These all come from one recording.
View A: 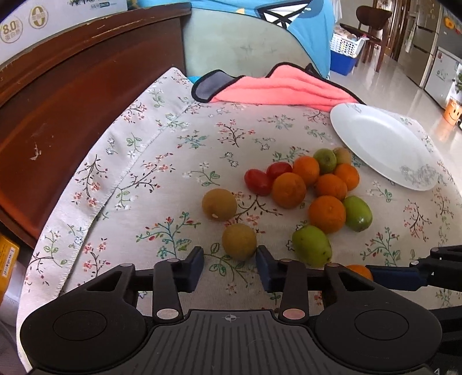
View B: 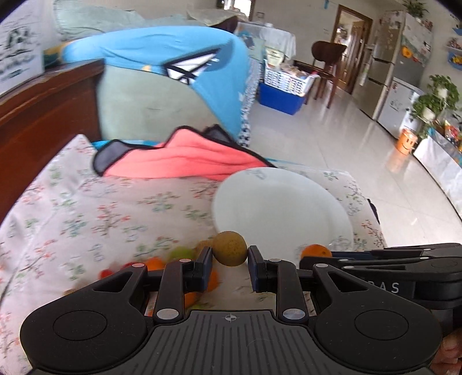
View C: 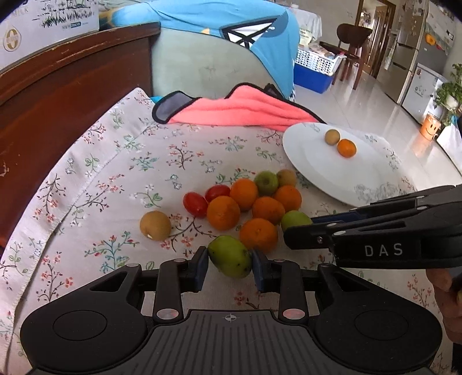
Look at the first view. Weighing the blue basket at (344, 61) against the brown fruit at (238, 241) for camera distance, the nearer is the brown fruit.
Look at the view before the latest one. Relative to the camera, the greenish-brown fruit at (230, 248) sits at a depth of 14.1 centimetres.
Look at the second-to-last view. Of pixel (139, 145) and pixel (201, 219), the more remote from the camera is pixel (139, 145).
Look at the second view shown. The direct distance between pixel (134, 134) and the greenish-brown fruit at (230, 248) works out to 39.1 centimetres.
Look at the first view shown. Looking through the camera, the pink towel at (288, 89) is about 32.1 centimetres away.
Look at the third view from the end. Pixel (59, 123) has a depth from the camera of 16.2 centimetres.
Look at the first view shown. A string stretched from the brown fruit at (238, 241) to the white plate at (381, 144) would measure 27.4 centimetres.
